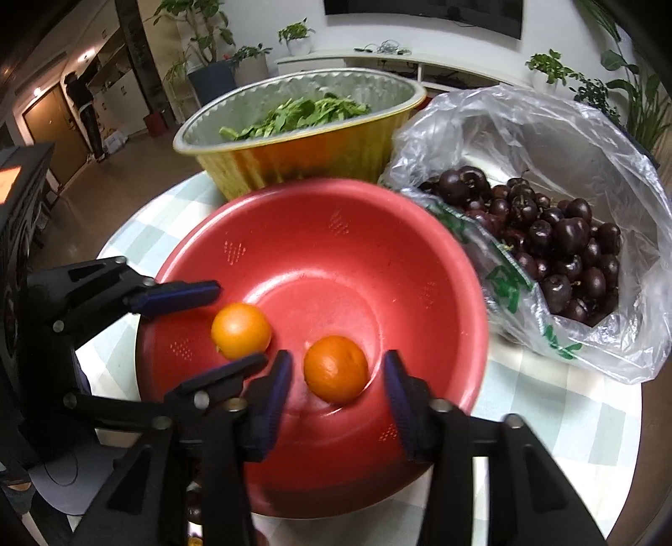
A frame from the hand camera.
Depth difference? pixel (x=435, y=187) vs. pixel (x=410, y=221).
4.6 centimetres

Depth order question: does the darker orange seen at (x=336, y=368) come after pixel (x=333, y=183) going away from the camera? Return a boolean.
false

which one closer to camera, pixel (x=181, y=159) or pixel (x=262, y=172)?
pixel (x=262, y=172)

In this picture, how far from the camera is pixel (x=465, y=133)?
16.9 centimetres

